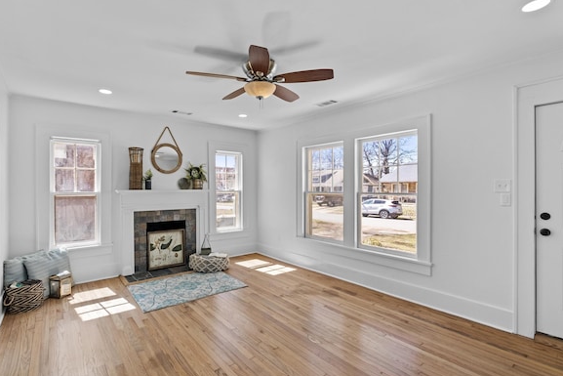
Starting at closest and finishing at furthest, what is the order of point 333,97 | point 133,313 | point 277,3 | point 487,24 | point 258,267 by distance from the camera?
point 277,3 → point 487,24 → point 133,313 → point 333,97 → point 258,267

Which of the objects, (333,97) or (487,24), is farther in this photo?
(333,97)

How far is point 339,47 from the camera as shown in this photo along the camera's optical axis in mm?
2515

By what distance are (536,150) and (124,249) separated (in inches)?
199

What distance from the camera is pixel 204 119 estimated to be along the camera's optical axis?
503cm

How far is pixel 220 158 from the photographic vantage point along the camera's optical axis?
570 cm

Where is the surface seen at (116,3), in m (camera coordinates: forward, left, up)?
(1.84, 1.03, 1.15)

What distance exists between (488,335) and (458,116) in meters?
2.12

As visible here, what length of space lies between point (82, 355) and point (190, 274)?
2.15 meters

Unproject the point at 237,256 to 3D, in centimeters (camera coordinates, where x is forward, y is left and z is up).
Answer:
(582, 84, -130)

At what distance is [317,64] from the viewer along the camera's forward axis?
2832mm

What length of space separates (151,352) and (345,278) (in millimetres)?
2764

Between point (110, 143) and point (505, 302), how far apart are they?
513 cm

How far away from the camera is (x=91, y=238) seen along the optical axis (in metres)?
4.30

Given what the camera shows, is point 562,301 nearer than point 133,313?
Yes

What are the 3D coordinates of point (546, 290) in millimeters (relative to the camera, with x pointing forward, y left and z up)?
(2801, -2326, -899)

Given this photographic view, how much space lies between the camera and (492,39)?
7.99ft

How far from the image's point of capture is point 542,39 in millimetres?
2452

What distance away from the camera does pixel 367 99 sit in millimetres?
3984

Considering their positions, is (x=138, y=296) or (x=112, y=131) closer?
(x=138, y=296)

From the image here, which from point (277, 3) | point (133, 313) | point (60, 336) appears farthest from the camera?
point (133, 313)

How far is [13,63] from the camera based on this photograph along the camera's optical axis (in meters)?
2.70

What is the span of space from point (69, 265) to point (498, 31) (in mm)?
5218
